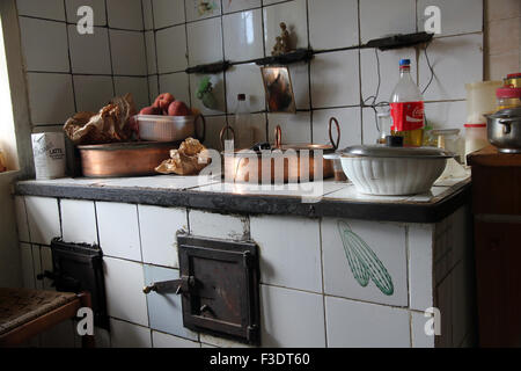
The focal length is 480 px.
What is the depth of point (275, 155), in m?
1.393
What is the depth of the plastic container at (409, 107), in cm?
135.5
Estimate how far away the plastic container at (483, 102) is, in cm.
140.1
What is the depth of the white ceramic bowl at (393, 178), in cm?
107.8
